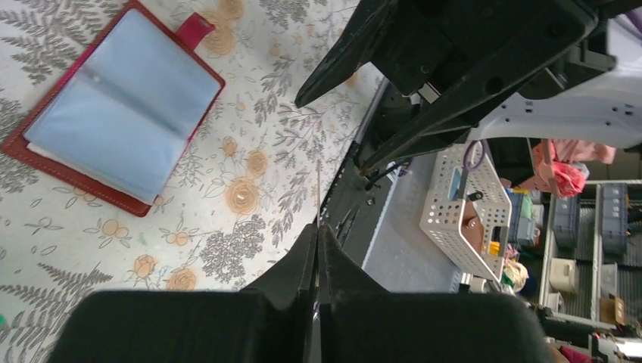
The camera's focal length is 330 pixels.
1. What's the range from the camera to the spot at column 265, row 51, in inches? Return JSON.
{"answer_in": 15.0}
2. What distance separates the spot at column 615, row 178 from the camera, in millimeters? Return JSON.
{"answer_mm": 3402}
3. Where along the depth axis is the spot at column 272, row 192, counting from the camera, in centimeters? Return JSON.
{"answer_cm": 38.7}
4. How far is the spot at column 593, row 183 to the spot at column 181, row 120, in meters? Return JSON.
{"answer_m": 4.437}
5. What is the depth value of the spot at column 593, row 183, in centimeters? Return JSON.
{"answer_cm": 350.0}
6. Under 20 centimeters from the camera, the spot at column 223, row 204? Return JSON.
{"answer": false}
